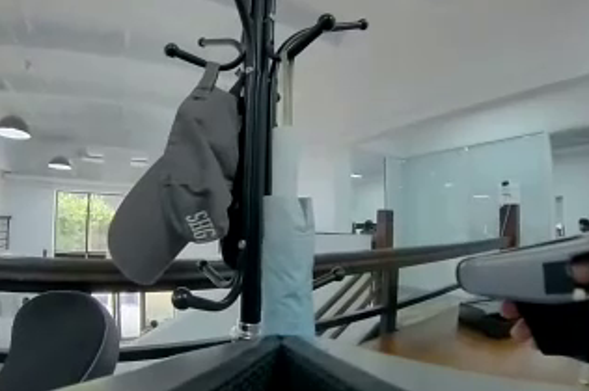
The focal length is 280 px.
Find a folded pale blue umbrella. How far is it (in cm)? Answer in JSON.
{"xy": [284, 265], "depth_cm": 29.6}
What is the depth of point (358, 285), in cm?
290.4
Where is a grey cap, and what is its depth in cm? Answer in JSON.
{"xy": [178, 205], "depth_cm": 30.0}
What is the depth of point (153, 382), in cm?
6.7
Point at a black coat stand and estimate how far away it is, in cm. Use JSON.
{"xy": [263, 88], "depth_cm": 38.2}
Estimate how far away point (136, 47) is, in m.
3.66
